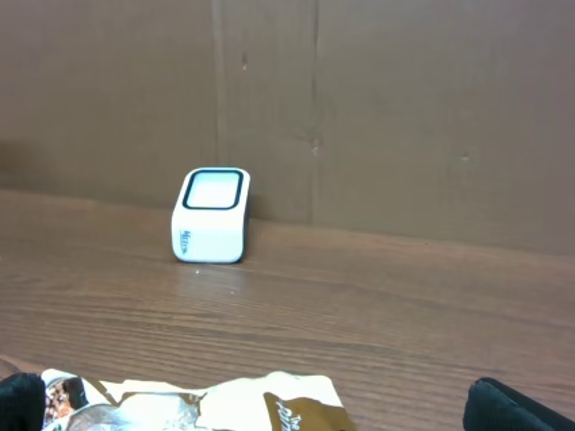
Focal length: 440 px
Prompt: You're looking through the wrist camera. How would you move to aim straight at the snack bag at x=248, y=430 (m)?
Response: left 0.007m and down 0.158m

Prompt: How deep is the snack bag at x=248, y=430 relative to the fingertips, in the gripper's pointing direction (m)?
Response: 0.132m

